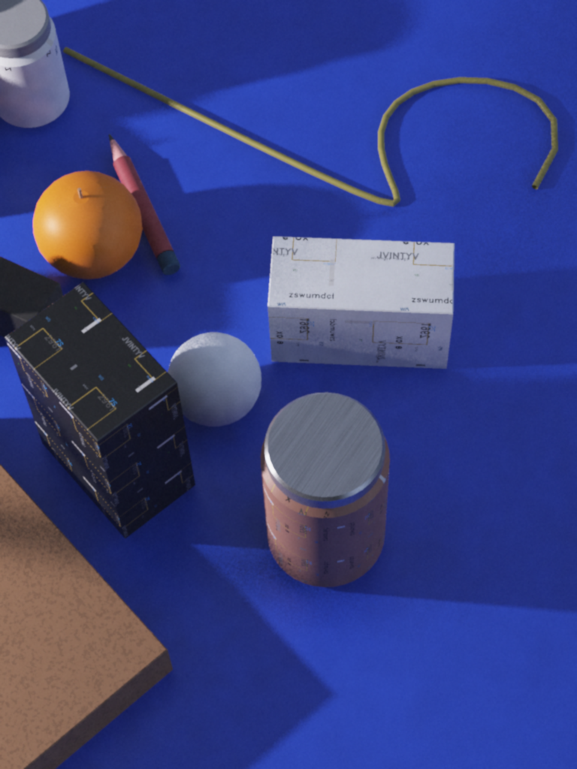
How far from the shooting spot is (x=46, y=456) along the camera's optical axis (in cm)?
120.8

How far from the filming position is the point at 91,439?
1.051 metres

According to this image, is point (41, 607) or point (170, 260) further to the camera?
point (170, 260)

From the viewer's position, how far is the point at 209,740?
3.639 ft

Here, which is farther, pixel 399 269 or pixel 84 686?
pixel 399 269

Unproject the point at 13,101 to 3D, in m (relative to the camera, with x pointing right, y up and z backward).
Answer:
(-0.213, 0.219, -1.307)

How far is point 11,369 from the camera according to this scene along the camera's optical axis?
1.242 meters

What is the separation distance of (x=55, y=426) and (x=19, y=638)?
5.56 inches

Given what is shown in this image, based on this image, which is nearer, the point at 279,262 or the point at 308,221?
the point at 279,262

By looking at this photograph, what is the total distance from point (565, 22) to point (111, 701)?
671 millimetres

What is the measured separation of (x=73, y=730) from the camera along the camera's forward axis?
1.074 meters

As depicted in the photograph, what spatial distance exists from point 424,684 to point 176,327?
0.326m

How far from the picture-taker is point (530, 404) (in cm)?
121.8

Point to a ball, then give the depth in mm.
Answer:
[215, 378], 1162 mm

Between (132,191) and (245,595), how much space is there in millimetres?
337

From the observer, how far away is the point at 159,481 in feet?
3.762

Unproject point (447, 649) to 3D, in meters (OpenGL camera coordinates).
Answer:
(0.106, -0.178, -1.134)

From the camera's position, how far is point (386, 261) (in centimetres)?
118.2
